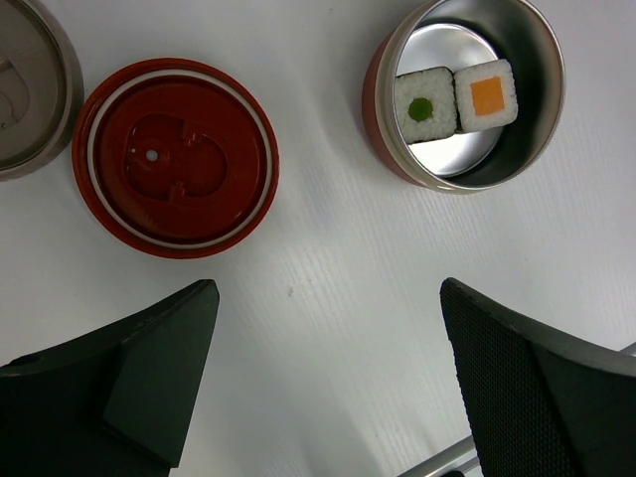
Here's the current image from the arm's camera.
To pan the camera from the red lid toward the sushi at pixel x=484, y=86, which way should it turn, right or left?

Right.

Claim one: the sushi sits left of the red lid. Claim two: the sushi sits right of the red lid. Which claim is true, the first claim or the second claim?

The second claim.

